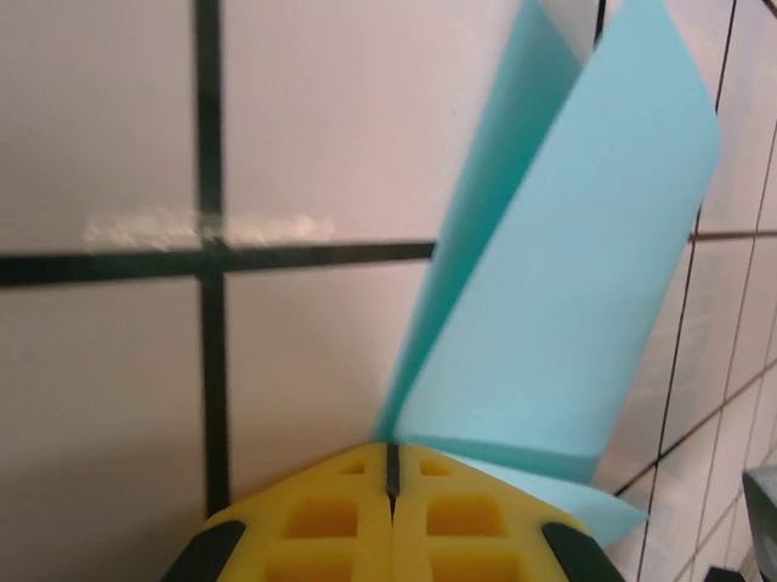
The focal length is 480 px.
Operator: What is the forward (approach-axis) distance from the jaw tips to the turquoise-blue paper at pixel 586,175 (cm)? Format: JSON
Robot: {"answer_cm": 5.6}
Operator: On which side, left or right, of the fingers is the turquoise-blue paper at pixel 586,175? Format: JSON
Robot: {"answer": "right"}
